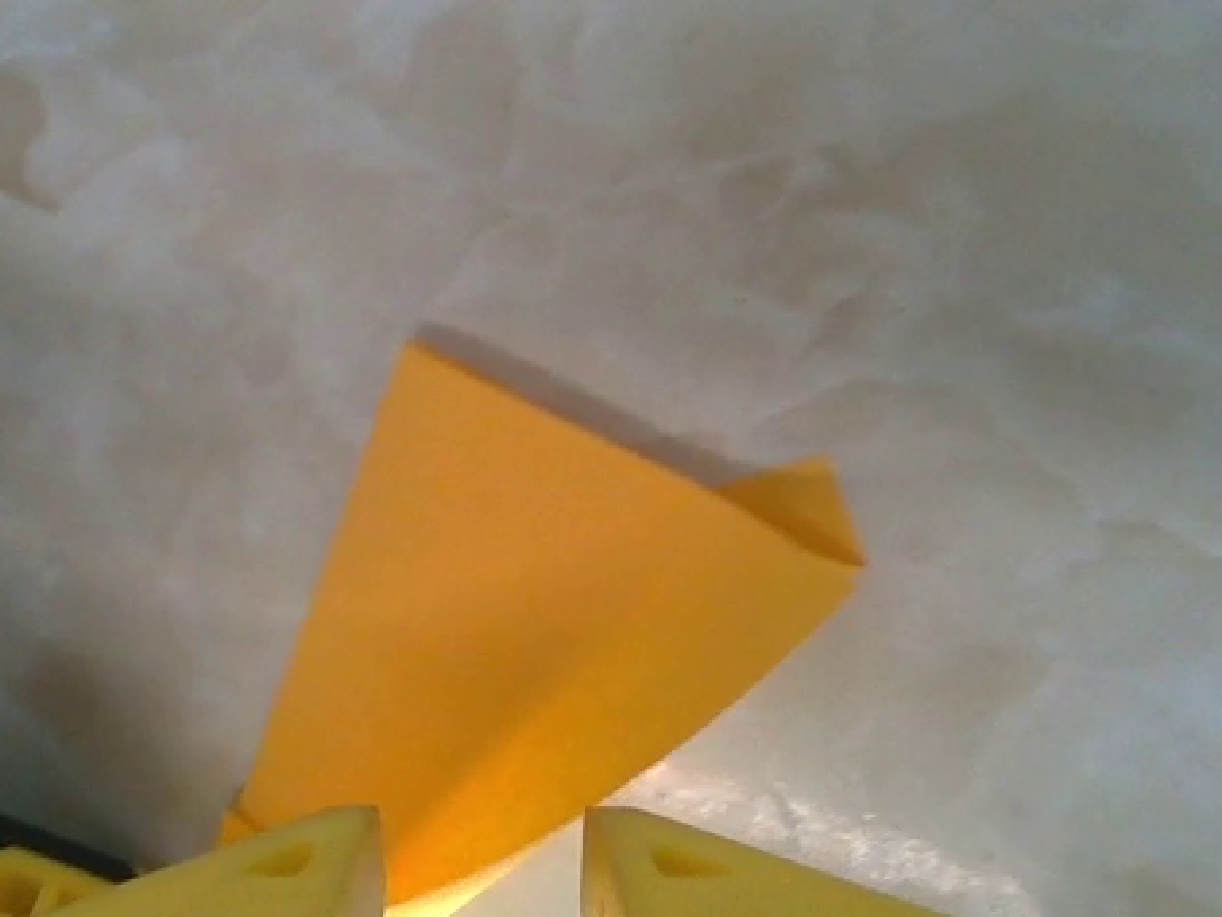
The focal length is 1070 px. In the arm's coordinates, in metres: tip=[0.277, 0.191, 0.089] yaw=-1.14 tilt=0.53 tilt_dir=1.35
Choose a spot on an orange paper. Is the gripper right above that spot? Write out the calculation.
Orange paper: pixel (540, 608)
Spot straight below the gripper: (699, 618)
Offset right in the picture ≈ -0.027 m
Offset up in the picture ≈ -0.001 m
Picture right, in the arm's axes = (cos(yaw), sin(yaw)) = (cos(-1.14), sin(-1.14)) = (0.418, -0.909)
Picture up, in the arm's axes = (-sin(yaw), cos(yaw)) = (0.909, 0.418)
Move = offset right × picture right + offset up × picture up = -0.027 × (0.418, -0.909) + (-0.001) × (0.909, 0.418) = (-0.012, 0.024) m
Goal = tip + move = (0.277, 0.191) + (-0.012, 0.024) = (0.265, 0.215) m
Length of the move = √((-0.012)² + 0.024²) = 0.027 m
Lined up (within 0.02 m)? 0.027 ≥ 0.02, so no
